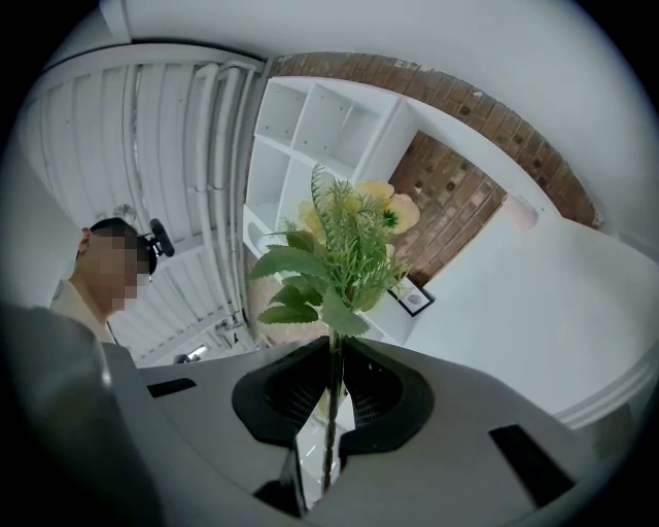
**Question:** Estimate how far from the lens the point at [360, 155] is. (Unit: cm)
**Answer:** About 60.0 cm from the camera.

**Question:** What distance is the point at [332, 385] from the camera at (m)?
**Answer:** Maybe 0.094 m.

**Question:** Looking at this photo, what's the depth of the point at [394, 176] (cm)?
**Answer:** Looks like 61.9 cm.

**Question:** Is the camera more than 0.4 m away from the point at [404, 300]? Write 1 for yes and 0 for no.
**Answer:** 1

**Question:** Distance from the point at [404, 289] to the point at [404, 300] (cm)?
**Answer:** Best guess: 5.7 cm.

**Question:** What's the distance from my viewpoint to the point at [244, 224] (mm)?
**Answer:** Depth: 916 mm.

